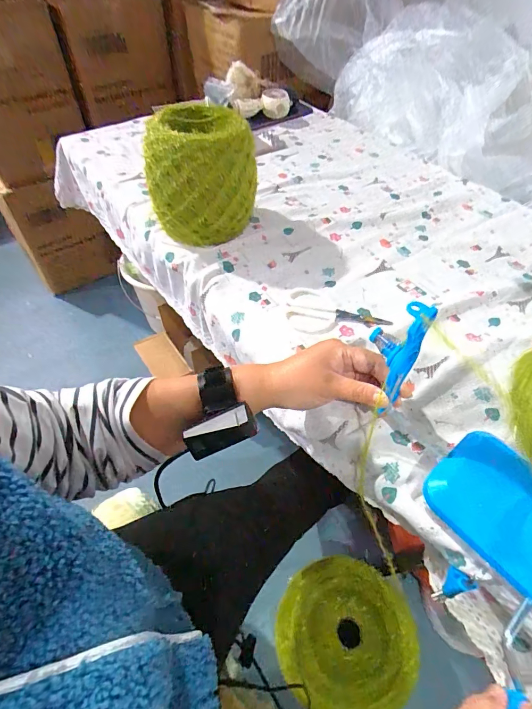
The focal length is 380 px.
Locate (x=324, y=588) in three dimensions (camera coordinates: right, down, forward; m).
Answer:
(0.131, 0.521, 0.854)

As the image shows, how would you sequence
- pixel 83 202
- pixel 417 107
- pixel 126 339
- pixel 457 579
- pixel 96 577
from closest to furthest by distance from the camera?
1. pixel 96 577
2. pixel 457 579
3. pixel 417 107
4. pixel 83 202
5. pixel 126 339

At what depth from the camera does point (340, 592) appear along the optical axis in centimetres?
84.6

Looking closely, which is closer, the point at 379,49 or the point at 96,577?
the point at 96,577

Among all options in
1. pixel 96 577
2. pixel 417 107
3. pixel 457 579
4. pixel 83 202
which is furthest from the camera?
pixel 83 202

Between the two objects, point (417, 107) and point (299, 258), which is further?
point (417, 107)

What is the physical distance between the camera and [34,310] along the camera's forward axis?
1.844 meters

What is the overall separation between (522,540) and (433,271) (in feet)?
1.350

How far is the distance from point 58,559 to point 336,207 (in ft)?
2.132

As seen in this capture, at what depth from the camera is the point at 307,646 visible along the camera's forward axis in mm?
786

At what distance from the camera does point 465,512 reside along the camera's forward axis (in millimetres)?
320

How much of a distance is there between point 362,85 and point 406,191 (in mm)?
360

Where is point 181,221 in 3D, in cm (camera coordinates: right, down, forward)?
(-12.8, -20.2, 58.4)

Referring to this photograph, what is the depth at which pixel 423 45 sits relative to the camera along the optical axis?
88.4 centimetres

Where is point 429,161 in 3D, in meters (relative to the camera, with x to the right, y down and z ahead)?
(0.346, -0.409, 0.813)

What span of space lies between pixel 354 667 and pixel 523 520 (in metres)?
0.677

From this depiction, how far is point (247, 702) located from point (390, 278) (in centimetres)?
61.0

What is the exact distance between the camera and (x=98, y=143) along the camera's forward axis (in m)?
0.877

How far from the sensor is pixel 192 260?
595 millimetres

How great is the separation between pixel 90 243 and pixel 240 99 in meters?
1.112

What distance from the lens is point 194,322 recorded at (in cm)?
65.2

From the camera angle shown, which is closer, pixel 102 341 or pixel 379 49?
pixel 379 49

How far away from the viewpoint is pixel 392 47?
2.930 feet
